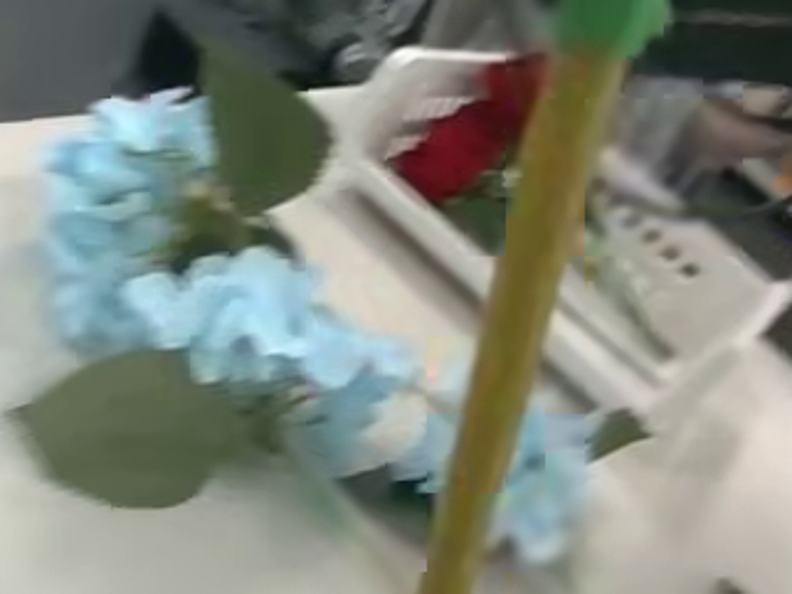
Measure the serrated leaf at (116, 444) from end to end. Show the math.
True size ≈ 7.8 cm
Edges: (59, 482), (206, 387)
Apparent size = sqrt((206 - 59)^2 + (482 - 387)^2) = 175 px
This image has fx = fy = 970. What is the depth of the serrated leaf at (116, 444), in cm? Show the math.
Distance from the camera = focal length * true size / apparent size = 970 * 7.8 / 175 = 43.2 cm
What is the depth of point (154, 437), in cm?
44.8
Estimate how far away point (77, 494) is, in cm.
43.4
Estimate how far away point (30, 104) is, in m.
2.14
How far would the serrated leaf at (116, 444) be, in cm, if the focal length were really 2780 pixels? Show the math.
Distance from the camera = focal length * true size / apparent size = 2780 * 7.8 / 175 = 123.9 cm
